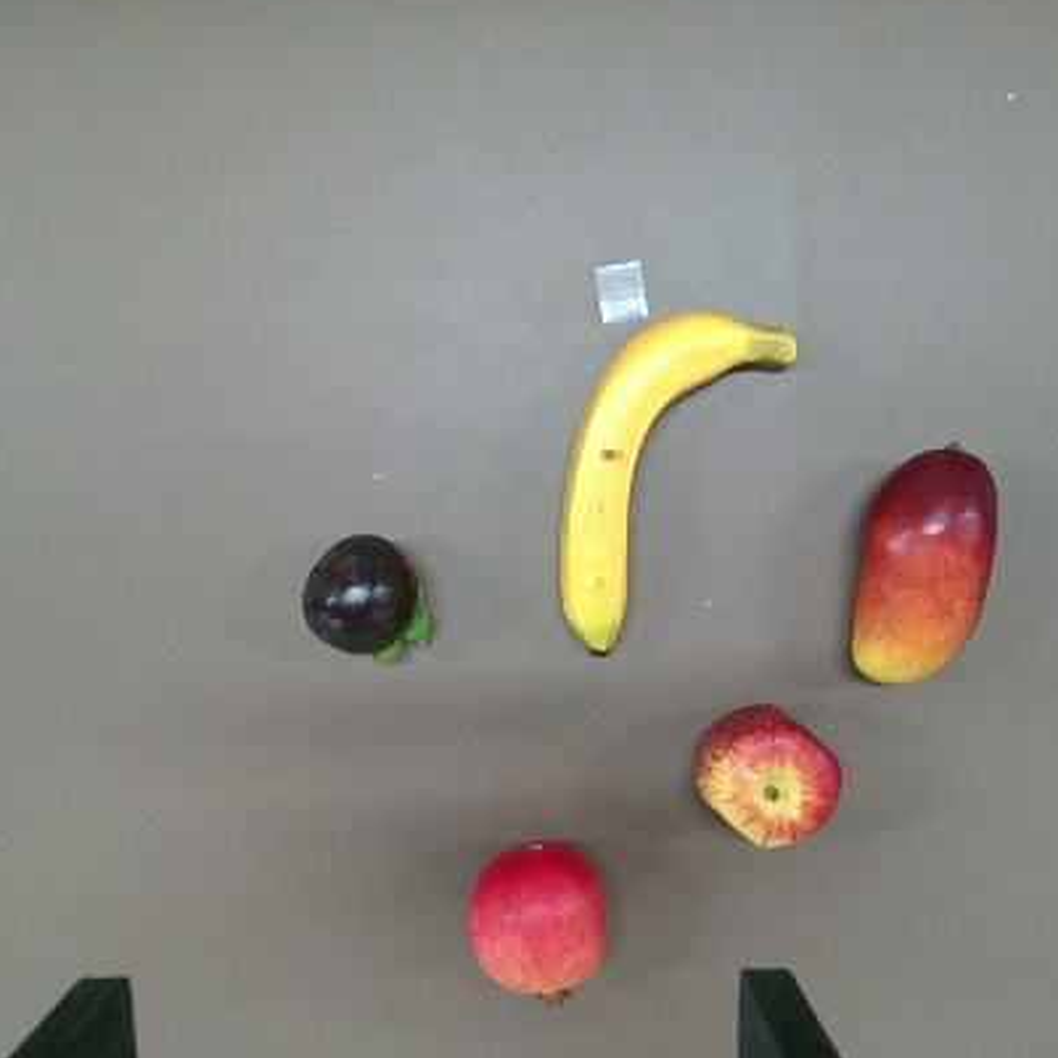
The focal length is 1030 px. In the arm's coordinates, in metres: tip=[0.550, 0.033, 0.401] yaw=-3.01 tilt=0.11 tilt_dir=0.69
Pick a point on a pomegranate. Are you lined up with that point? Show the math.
Pomegranate: at (538, 900)
Going straight down, the gripper lands at: (560, 612)
Gap right in the picture ≈ -0.011 m
Gap up in the picture ≈ -0.139 m
Picture right, in the arm's axes = (cos(yaw), sin(yaw)) = (cos(-3.01), sin(-3.01)) = (-0.991, -0.131)
Picture up, in the arm's axes = (-sin(yaw), cos(yaw)) = (0.131, -0.991)
Move = gap right · picture right + gap up · picture up = -0.011 · (-0.991, -0.131) + (-0.139) · (0.131, -0.991) = (-0.007, 0.139) m
Goal = tip + move = (0.550, 0.033) + (-0.007, 0.139) = (0.543, 0.172) m
Length of the move = √((-0.007)² + 0.139²) = 0.139 m
Lined up (within 0.02 m)? 0.139 ≥ 0.02, so no
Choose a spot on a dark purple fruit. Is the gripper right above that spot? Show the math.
Dark purple fruit: at (361, 599)
Going straight down, the gripper lands at: (560, 612)
Gap right in the picture ≈ -0.098 m
Gap up in the picture ≈ 0.017 m
Picture right, in the arm's axes = (cos(yaw), sin(yaw)) = (cos(-3.01), sin(-3.01)) = (-0.991, -0.131)
Picture up, in the arm's axes = (-sin(yaw), cos(yaw)) = (0.131, -0.991)
Move = gap right · picture right + gap up · picture up = -0.098 · (-0.991, -0.131) + 0.017 · (0.131, -0.991) = (0.099, -0.004) m
Goal = tip + move = (0.550, 0.033) + (0.099, -0.004) = (0.649, 0.029) m
Length of the move = √(0.099² + (-0.004)²) = 0.099 m
Lined up (within 0.02 m)? 0.099 ≥ 0.02, so no
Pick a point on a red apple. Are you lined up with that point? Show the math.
Red apple: at (768, 776)
Going straight down, the gripper lands at: (560, 612)
Gap right in the picture ≈ 0.104 m
Gap up in the picture ≈ -0.073 m
Picture right, in the arm's axes = (cos(yaw), sin(yaw)) = (cos(-3.01), sin(-3.01)) = (-0.991, -0.131)
Picture up, in the arm's axes = (-sin(yaw), cos(yaw)) = (0.131, -0.991)
Move = gap right · picture right + gap up · picture up = 0.104 · (-0.991, -0.131) + (-0.073) · (0.131, -0.991) = (-0.113, 0.059) m
Goal = tip + move = (0.550, 0.033) + (-0.113, 0.059) = (0.437, 0.092) m
Length of the move = √((-0.113)² + 0.059²) = 0.127 m
Lined up (within 0.02 m)? 0.127 ≥ 0.02, so no
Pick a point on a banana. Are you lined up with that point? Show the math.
Banana: at (686, 353)
Going straight down, the gripper lands at: (560, 612)
Gap right in the picture ≈ 0.065 m
Gap up in the picture ≈ 0.134 m
Picture right, in the arm's axes = (cos(yaw), sin(yaw)) = (cos(-3.01), sin(-3.01)) = (-0.991, -0.131)
Picture up, in the arm's axes = (-sin(yaw), cos(yaw)) = (0.131, -0.991)
Move = gap right · picture right + gap up · picture up = 0.065 · (-0.991, -0.131) + 0.134 · (0.131, -0.991) = (-0.047, -0.141) m
Goal = tip + move = (0.550, 0.033) + (-0.047, -0.141) = (0.503, -0.108) m
Length of the move = √((-0.047)² + (-0.141)²) = 0.149 m
Lined up (within 0.02 m)? 0.149 ≥ 0.02, so no
